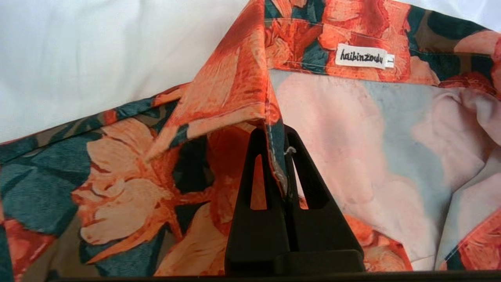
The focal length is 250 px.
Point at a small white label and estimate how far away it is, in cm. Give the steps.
Location: (361, 56)
Edges: (364, 67), (365, 47)
Size in pixels = √((365 - 364)² + (67 - 47)²) = 20 px
True size ≈ 1.4 cm
Distance from the camera = focal length · true size / size in pixels = 250 · 1.4 / 20 = 17.5 cm
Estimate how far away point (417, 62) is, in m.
0.200
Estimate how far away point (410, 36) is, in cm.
19.8
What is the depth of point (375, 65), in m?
0.186
